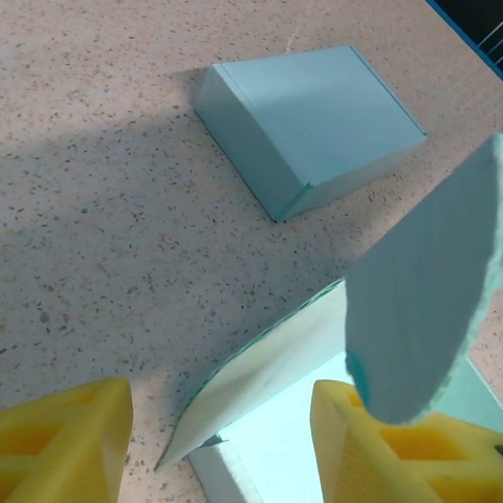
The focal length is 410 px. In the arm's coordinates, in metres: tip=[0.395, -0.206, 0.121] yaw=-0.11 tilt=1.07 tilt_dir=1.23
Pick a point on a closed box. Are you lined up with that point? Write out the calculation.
Closed box: at (305, 126)
Where the gripper would land if lowered straight down: (128, 447)
Gap right in the picture ≈ 0.083 m
Gap up in the picture ≈ 0.188 m
Picture right, in the arm's axes = (cos(yaw), sin(yaw)) = (cos(-0.11), sin(-0.11)) = (0.994, -0.110)
Picture up, in the arm's axes = (-sin(yaw), cos(yaw)) = (0.110, 0.994)
Move = gap right * picture right + gap up * picture up = 0.083 * (0.994, -0.110) + 0.188 * (0.110, 0.994) = (0.103, 0.178) m
Target = tip + move = (0.395, -0.206) + (0.103, 0.178) = (0.498, -0.028) m
Distance to move = sqrt(0.103^2 + 0.178^2) = 0.206 m
Lined up (within 0.02 m)? 0.206 >= 0.02, so no
